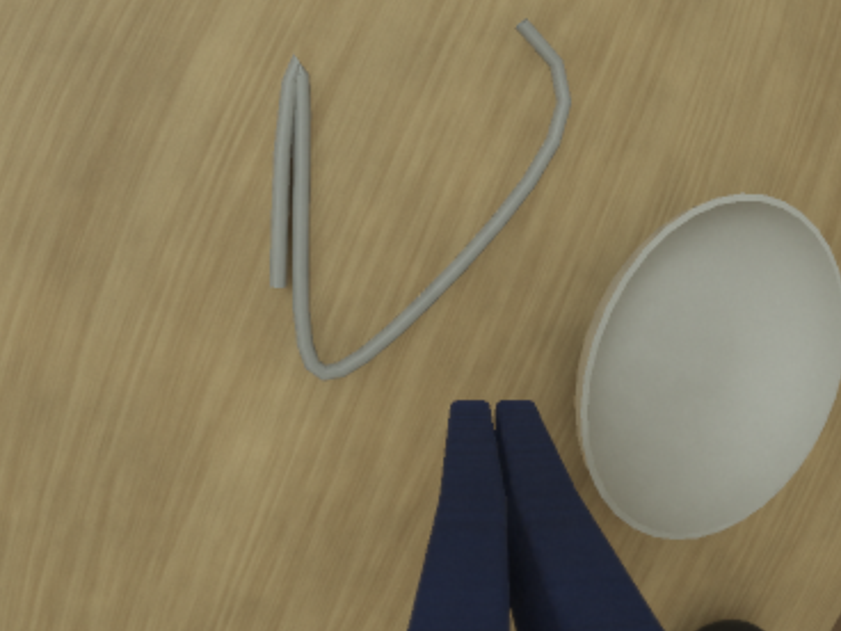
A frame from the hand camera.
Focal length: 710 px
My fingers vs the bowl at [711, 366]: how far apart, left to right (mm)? Just about 128 millimeters to the right.
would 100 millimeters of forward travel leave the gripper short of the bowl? yes
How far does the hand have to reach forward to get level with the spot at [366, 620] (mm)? About 142 millimeters.
